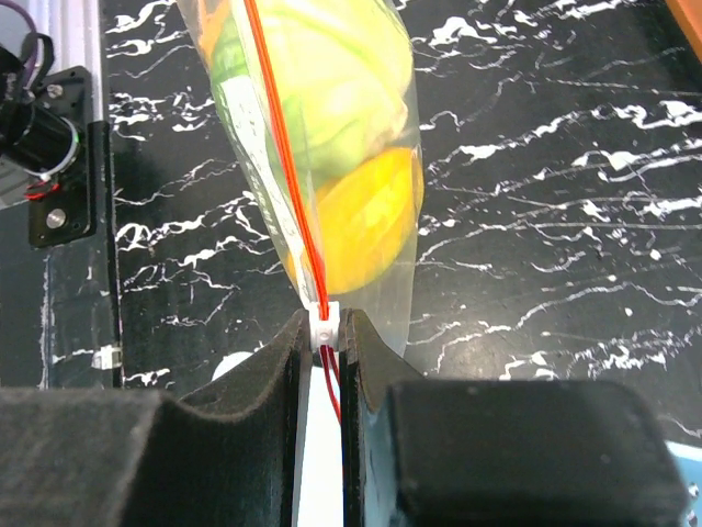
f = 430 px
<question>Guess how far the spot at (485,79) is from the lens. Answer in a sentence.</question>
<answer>The distance from the camera to the spot at (485,79) is 37.8 cm.</answer>
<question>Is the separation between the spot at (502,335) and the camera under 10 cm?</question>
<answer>no</answer>
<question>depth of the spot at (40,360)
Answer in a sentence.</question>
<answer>Along the camera's viewing axis, the spot at (40,360) is 39.2 cm out.</answer>
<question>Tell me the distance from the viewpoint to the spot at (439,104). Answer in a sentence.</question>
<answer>The spot at (439,104) appears at a camera distance of 38.0 cm.</answer>
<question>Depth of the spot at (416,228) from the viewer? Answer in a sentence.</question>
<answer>The spot at (416,228) is at a depth of 34.8 cm.</answer>
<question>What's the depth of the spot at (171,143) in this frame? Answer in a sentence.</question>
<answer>The estimated depth of the spot at (171,143) from the camera is 42.4 cm.</answer>
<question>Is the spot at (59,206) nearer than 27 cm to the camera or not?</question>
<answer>no</answer>
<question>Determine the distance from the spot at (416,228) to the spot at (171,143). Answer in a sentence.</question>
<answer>The direct distance between the spot at (416,228) and the spot at (171,143) works out to 25.9 cm.</answer>
